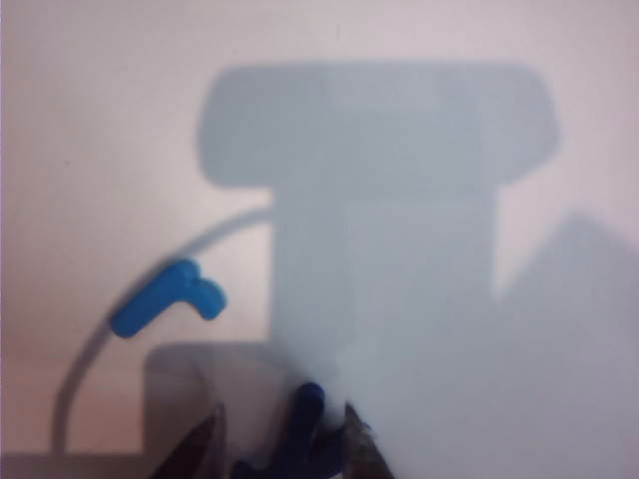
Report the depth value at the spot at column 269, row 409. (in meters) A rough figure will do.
0.11 m.
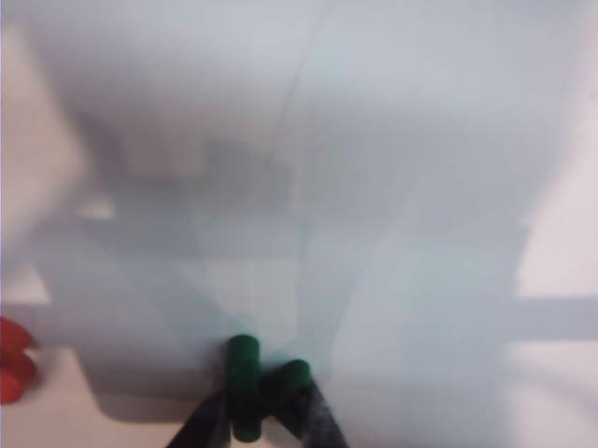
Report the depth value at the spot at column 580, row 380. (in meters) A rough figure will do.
0.10 m.
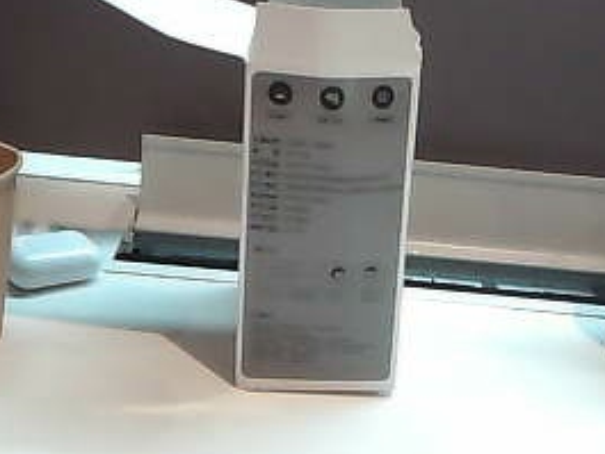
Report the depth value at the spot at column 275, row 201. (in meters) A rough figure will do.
0.47 m.
